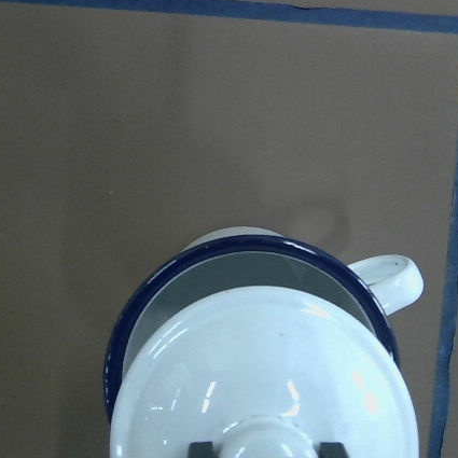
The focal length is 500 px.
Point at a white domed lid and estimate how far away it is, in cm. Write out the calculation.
Position in the image: (261, 369)
Edge pixels: (128, 372), (399, 372)
Span in the image = 399 - 128 = 271 px
Actual span ≈ 8.1 cm
Distance from the camera = focal length × actual span / span in the image = 500 × 8.1 / 271 = 14.9 cm
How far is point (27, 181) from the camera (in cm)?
28.5
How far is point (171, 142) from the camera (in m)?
0.285
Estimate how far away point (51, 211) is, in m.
0.286
